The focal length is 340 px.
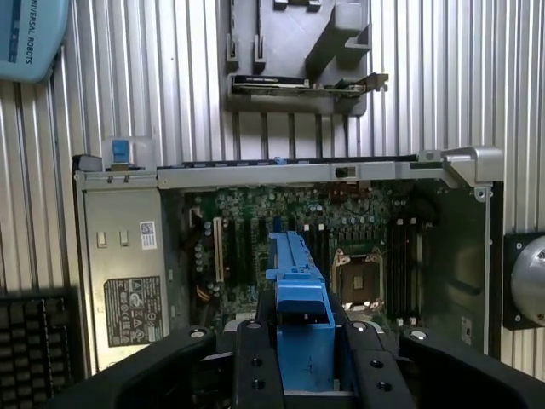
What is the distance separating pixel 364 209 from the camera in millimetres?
484

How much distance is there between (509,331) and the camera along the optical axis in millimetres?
563

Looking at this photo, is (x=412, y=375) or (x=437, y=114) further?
(x=437, y=114)

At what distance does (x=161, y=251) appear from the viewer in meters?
0.308

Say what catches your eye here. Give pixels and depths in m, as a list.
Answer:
- pale blue arm cover (30, 38): 0.398 m

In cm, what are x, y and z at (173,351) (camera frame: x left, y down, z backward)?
(2.8, 4.0, -9.3)

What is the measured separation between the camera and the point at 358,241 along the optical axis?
1.593 ft

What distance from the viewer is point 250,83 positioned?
392 millimetres

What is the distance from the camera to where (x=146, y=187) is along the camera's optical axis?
0.982ft

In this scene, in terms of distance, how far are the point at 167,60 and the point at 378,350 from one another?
1.518 feet

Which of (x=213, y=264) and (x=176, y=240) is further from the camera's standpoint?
(x=213, y=264)

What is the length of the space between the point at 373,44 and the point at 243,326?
49.4 centimetres

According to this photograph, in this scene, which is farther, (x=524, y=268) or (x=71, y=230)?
(x=524, y=268)

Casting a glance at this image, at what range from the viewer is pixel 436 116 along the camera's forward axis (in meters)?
0.508

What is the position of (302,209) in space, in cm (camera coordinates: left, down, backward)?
(-4.3, 0.1, -47.3)

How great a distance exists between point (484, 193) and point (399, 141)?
0.183 metres

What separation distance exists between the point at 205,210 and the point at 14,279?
0.911ft

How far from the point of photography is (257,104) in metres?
0.470
